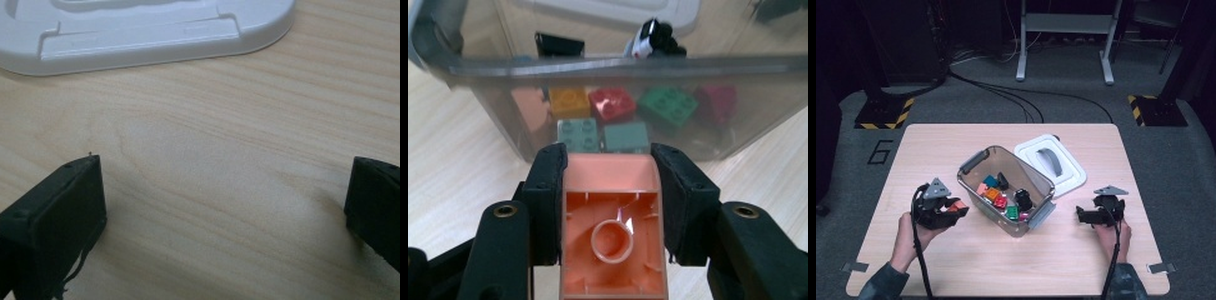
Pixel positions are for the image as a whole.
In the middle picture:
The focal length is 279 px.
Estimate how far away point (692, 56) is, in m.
0.118
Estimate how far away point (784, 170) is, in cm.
23.6
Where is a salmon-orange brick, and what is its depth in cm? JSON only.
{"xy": [612, 224], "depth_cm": 8.8}
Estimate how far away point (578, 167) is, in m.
0.097
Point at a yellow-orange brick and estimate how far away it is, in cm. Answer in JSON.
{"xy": [569, 98], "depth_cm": 14.2}
